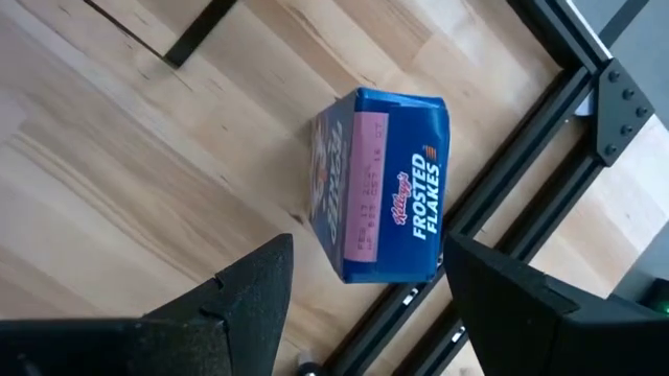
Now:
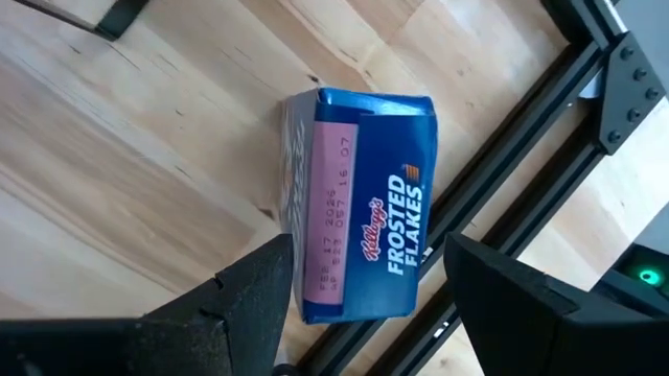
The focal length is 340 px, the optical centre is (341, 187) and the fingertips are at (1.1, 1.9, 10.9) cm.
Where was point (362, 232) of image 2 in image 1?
[392, 200]
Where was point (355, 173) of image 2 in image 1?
[386, 151]
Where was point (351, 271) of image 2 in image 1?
[384, 233]
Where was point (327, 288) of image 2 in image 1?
[364, 248]
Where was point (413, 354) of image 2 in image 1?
[432, 359]
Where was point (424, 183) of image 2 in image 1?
[441, 162]
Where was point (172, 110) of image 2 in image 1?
[219, 125]
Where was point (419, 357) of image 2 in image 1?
[439, 362]
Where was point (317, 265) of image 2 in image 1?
[356, 228]
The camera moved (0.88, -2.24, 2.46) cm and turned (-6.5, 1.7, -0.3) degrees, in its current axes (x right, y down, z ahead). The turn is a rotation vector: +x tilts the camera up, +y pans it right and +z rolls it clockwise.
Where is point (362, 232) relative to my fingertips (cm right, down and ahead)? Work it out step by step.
In image 1: (392, 200)
Lens distortion: small
Corrected for the turn = (392, 200) rotated by (6.5, -1.7, 0.3) degrees = (382, 162)
Shift in y = 162 - 232 = -70 px
Pixels from centre = 162 - 187 = -25 px
Depth = (focal length · move down - pixels from centre · move ahead) / shift = (340 · (-2.24) - (-25) · 2.46) / (-70) = (-761.6 - (-61.5)) / (-70) = -700.1 / (-70) = 10.0 cm
Right of the camera = (x - centre x) · depth / focal length = (362 - 341) · 10.0 / 340 = 0.6 cm
Down from the camera = (y - centre y) · depth / focal length = (232 - 187) · 10.0 / 340 = 1.3 cm
From the fingertips = (right, down, depth) - fingertips = (0.6, 1.3, 10.0) - (1.1, 1.9, 10.9) = (-0.5, -0.6, -0.9) cm
Between the fingers? yes
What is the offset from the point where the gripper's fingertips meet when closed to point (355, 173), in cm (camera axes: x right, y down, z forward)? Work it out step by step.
In image 1: (386, 151)
Lens distortion: small
Corrected for the turn = (386, 151) rotated by (6.5, -1.7, 0.3) degrees = (377, 112)
Shift in y = 112 - 173 = -61 px
Pixels from centre = 112 - 187 = -75 px
Depth = (focal length · move down - pixels from centre · move ahead) / shift = (340 · (-2.24) - (-75) · 2.46) / (-61) = (-761.6 - (-184.5)) / (-61) = -577.1 / (-61) = 9.5 cm
Right of the camera = (x - centre x) · depth / focal length = (355 - 341) · 9.5 / 340 = 0.4 cm
Down from the camera = (y - centre y) · depth / focal length = (173 - 187) · 9.5 / 340 = -0.4 cm
From the fingertips = (right, down, depth) - fingertips = (0.4, -0.4, 9.5) - (1.1, 1.9, 10.9) = (-0.7, -2.3, -1.4) cm
Between the fingers? no
